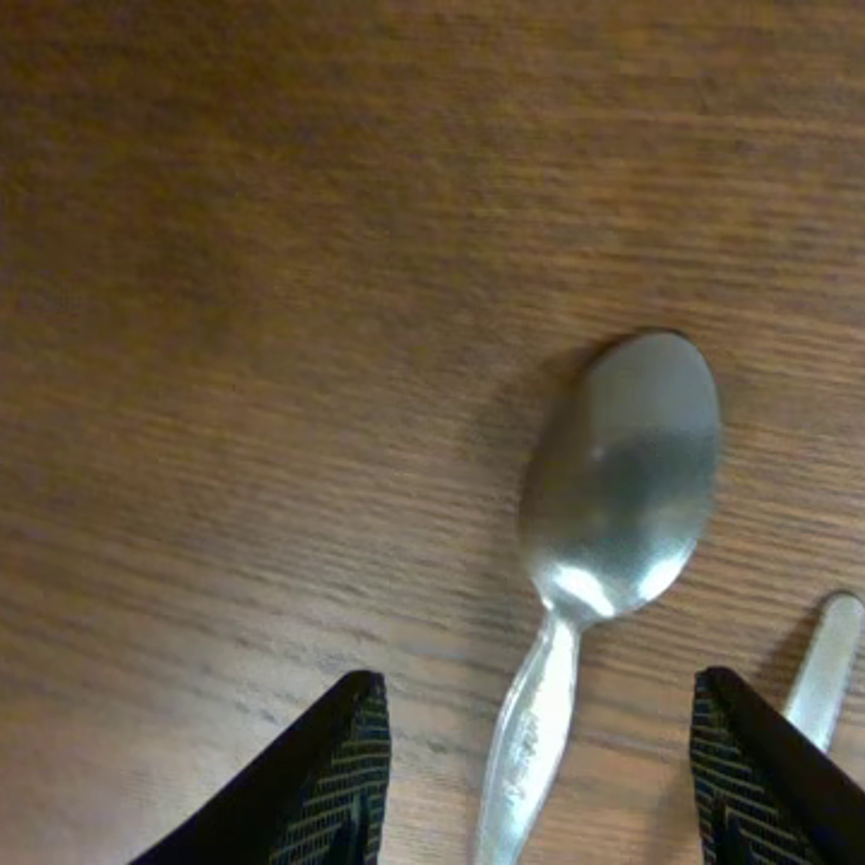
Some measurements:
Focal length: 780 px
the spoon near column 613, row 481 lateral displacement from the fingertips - right 1.2 centimetres
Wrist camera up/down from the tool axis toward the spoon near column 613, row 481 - up
